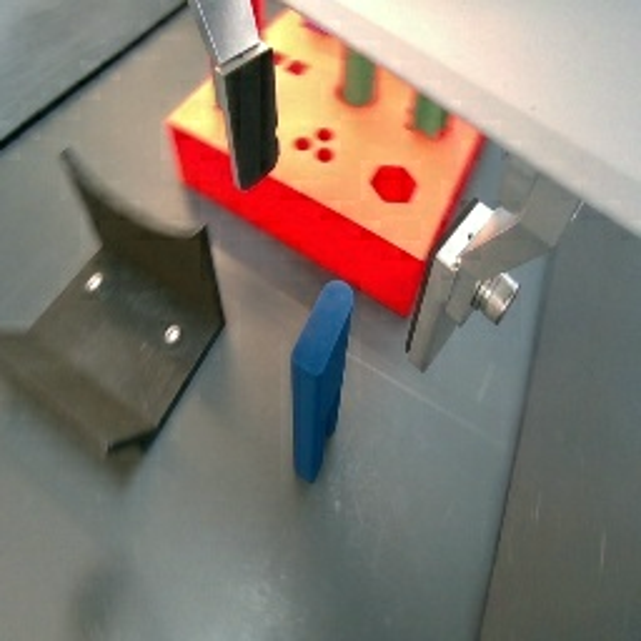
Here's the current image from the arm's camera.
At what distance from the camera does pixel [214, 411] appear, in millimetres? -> 261 mm
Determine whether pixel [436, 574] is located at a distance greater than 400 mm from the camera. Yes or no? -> no
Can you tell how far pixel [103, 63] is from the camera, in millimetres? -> 449 mm
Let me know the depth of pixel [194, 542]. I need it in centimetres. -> 22.4 cm
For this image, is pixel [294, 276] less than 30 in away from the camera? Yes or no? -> yes
